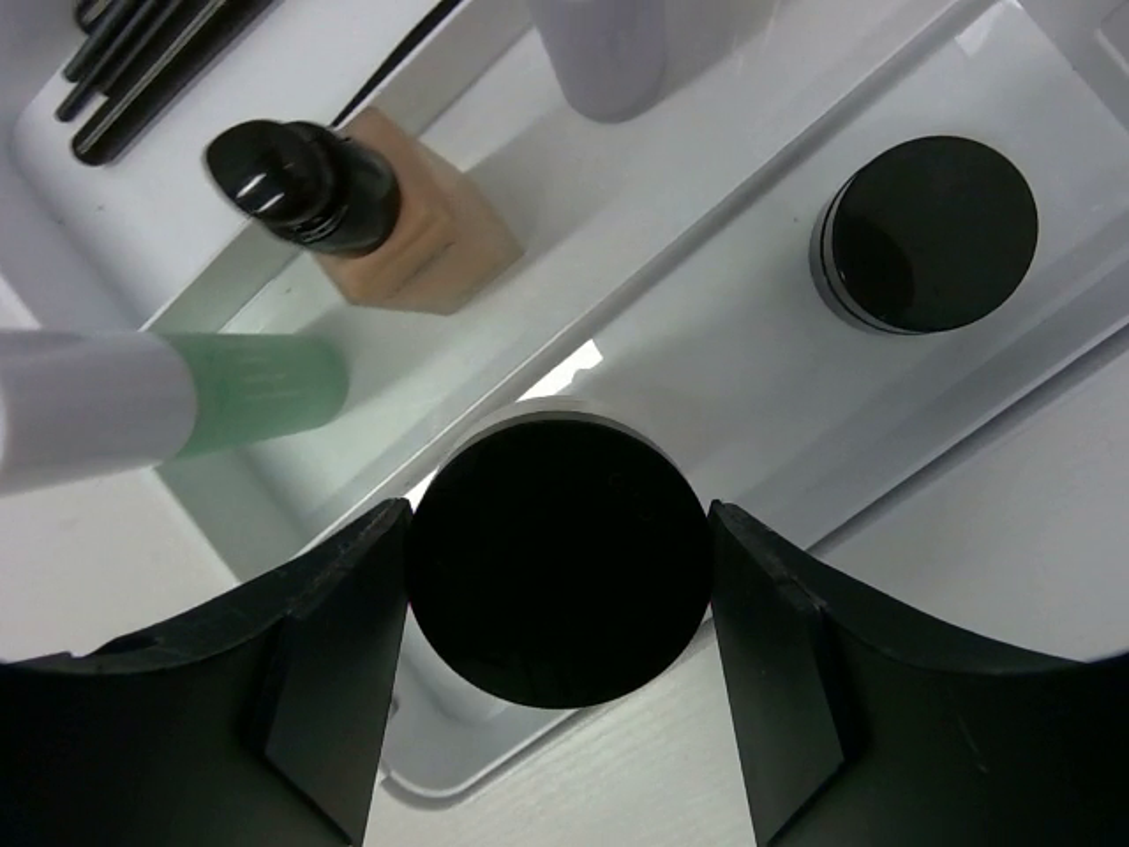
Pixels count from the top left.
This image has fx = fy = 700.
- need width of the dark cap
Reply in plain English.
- Measured across, the dark cap comes to 0.9 inches.
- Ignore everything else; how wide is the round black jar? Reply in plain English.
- A grasp on the round black jar requires a jaw opening of about 2.3 inches.
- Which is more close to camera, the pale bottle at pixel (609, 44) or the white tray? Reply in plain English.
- When the pale bottle at pixel (609, 44) and the white tray are compared by distance to the camera, the closer is the pale bottle.
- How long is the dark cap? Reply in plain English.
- In the real world, the longest dimension of the dark cap is about 1.4 inches.
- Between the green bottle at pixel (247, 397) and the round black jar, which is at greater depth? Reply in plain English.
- Comparing the round black jar and the green bottle at pixel (247, 397), the more distant object is the green bottle.
